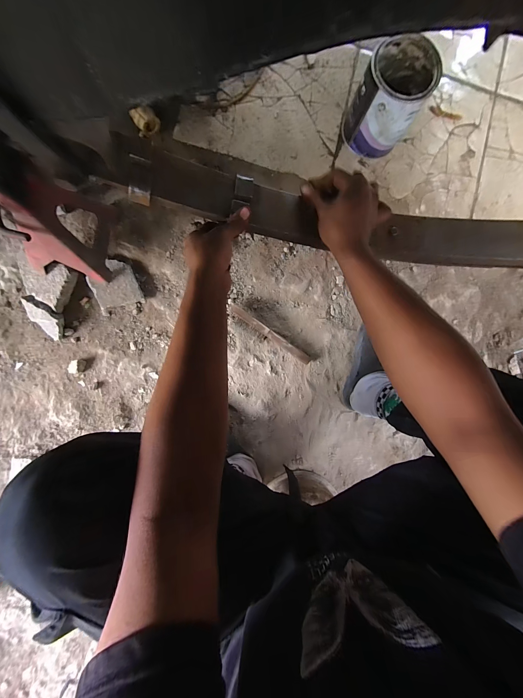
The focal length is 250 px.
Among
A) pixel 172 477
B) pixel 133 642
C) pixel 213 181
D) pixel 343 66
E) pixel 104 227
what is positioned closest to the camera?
pixel 133 642

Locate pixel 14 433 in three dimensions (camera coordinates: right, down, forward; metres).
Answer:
(-0.583, 0.200, 0.599)

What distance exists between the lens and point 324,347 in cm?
64.8

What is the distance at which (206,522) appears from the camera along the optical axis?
0.731 ft

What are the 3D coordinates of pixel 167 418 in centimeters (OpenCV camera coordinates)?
(-8.9, 6.5, 24.0)

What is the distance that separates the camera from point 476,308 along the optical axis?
66.8 cm

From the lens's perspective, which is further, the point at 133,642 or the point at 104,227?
the point at 104,227

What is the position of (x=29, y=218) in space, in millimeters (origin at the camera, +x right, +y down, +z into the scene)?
(-379, -213, 414)

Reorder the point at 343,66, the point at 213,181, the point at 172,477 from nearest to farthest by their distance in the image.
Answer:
the point at 172,477 → the point at 213,181 → the point at 343,66

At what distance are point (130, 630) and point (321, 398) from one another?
0.555 metres

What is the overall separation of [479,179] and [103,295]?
1.002m

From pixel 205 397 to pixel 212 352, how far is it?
2.17 inches

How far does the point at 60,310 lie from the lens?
58.3 cm

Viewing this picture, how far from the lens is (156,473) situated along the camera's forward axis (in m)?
0.218

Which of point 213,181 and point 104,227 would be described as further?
point 104,227

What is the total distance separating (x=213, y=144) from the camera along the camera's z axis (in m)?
0.603

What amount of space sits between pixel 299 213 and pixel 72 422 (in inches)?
26.74

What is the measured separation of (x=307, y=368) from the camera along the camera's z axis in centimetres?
65.3

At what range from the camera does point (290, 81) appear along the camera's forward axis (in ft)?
2.037

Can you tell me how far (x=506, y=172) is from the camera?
67.6cm

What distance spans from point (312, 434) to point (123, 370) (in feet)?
1.650

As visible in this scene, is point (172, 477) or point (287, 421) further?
point (287, 421)

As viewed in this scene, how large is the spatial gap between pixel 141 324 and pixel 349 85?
78.8 centimetres
